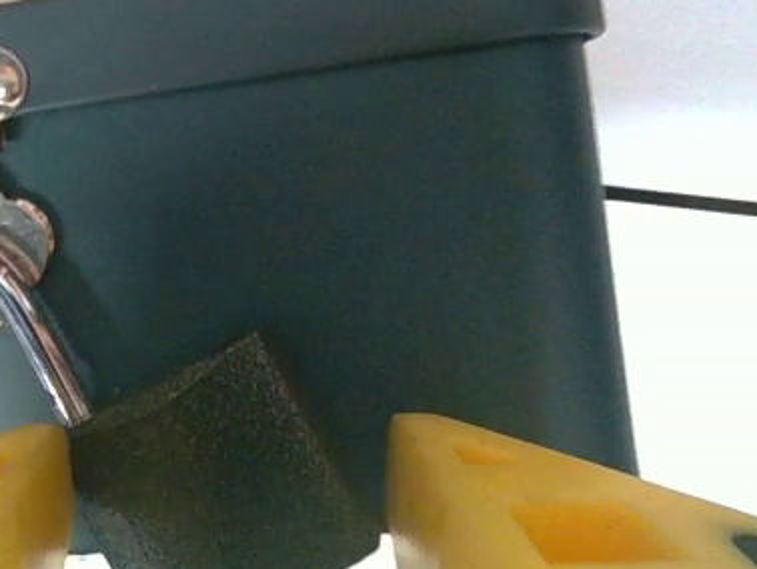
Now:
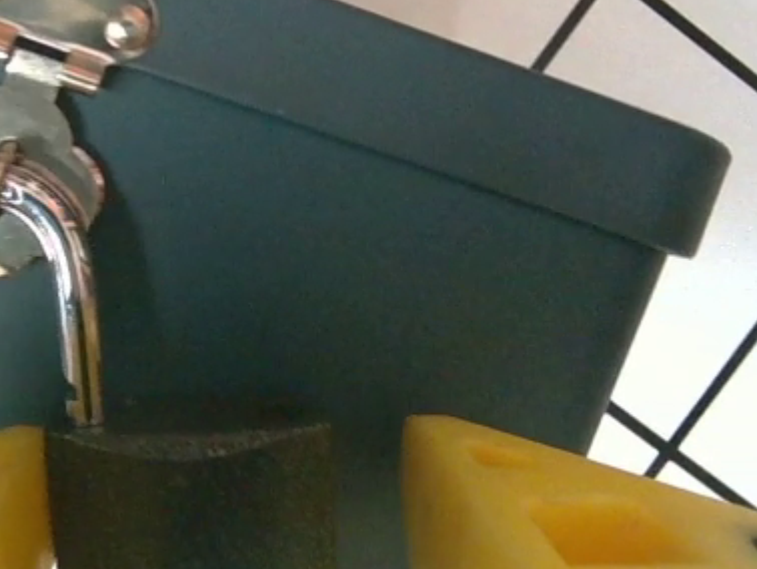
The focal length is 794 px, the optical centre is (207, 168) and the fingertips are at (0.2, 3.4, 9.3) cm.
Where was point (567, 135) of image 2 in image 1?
out of view
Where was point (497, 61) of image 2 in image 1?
out of view
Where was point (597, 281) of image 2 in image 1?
[526, 94]
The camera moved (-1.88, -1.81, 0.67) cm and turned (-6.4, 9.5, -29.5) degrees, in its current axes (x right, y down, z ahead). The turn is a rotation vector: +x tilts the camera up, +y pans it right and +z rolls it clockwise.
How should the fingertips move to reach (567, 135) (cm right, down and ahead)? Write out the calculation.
Match in image 1: out of view, so can't triangulate
Estimated depth ≈ 9.1 cm
Right of the camera = (x - centre x) * depth / focal length = (567 - 207) * 9.1 / 794 = 4.1 cm
Down from the camera = (y - centre y) * depth / focal length = (135 - 168) * 9.1 / 794 = -0.4 cm
From the fingertips = (right, down, depth) - fingertips = (4.1, -0.4, 9.1) - (0.2, 3.4, 9.3) = (3.9, -3.8, -0.2) cm
Would the fingertips close on that exact spot? no
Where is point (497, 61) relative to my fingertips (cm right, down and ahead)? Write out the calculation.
Match in image 1: out of view, so can't triangulate
Estimated depth ≈ 9.0 cm
Right of the camera = (x - centre x) * depth / focal length = (497 - 207) * 9.0 / 794 = 3.3 cm
Down from the camera = (y - centre y) * depth / focal length = (61 - 168) * 9.0 / 794 = -1.2 cm
From the fingertips = (right, down, depth) - fingertips = (3.3, -1.2, 9.0) - (0.2, 3.4, 9.3) = (3.1, -4.6, -0.3) cm
Would the fingertips close on that exact spot? no
